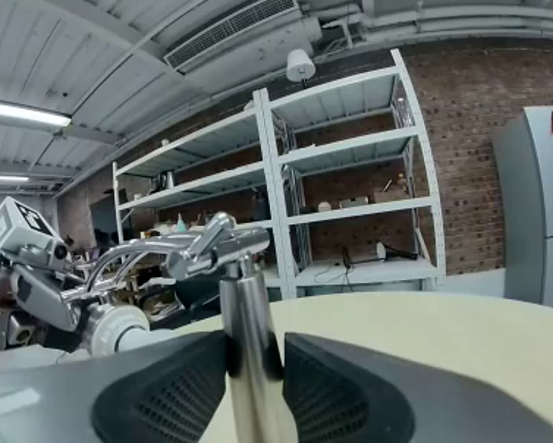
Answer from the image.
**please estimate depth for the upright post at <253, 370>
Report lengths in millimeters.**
Approximately 96 mm.

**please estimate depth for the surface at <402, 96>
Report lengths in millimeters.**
Approximately 1526 mm.

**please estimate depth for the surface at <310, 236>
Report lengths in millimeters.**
Approximately 2019 mm.

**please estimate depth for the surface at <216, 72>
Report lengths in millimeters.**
Approximately 1874 mm.

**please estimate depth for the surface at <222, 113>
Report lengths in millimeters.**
Approximately 2365 mm.

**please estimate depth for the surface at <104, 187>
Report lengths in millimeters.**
Approximately 3281 mm.

